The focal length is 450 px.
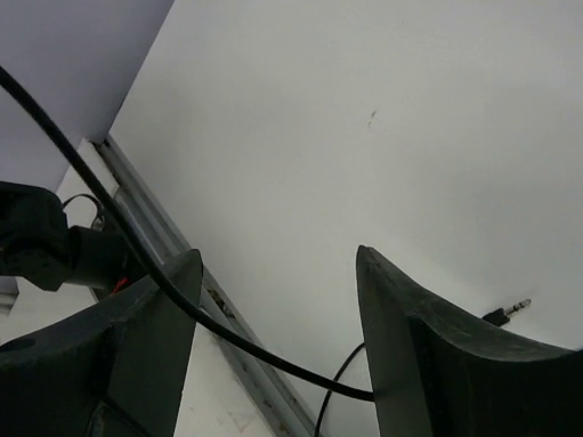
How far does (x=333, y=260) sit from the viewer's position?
317mm

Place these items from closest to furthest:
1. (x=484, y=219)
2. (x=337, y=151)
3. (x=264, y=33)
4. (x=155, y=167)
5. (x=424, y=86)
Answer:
(x=484, y=219) < (x=424, y=86) < (x=337, y=151) < (x=264, y=33) < (x=155, y=167)

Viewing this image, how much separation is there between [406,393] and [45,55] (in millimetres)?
699

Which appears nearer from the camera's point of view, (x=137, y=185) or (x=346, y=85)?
(x=346, y=85)

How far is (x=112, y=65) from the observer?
2.212 ft

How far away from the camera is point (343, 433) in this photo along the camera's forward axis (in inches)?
11.05

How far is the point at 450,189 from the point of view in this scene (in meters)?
0.27

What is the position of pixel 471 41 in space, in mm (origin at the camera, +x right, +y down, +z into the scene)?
(115, -113, 281)

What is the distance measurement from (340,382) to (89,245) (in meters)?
0.31

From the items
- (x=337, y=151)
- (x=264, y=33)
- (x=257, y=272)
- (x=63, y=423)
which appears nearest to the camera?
(x=63, y=423)

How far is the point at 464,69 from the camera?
28.0 centimetres

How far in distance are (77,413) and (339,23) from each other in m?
0.36

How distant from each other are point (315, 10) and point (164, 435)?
14.75 inches

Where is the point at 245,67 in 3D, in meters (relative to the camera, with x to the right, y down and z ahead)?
(-0.046, -0.152, 0.449)

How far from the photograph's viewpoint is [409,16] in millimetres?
320

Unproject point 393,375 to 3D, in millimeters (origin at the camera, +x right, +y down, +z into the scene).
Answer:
(22, 34, 99)

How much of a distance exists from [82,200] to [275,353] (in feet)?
1.46

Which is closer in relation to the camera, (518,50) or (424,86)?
(518,50)

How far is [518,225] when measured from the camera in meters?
0.24

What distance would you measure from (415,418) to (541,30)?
254 mm

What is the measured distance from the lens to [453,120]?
27.7 cm

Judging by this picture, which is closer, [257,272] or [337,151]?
[337,151]

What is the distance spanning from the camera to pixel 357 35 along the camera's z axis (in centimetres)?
35.1
